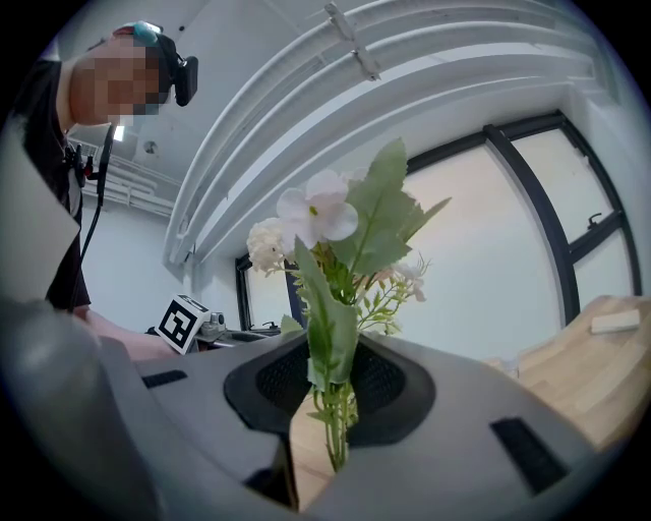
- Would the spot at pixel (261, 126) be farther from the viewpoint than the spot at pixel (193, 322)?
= Yes
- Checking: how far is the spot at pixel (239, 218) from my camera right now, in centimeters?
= 130.3
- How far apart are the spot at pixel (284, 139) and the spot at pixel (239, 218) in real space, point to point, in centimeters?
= 84.0
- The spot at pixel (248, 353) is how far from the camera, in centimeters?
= 6.7
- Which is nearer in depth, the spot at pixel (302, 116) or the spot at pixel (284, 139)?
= spot at pixel (302, 116)
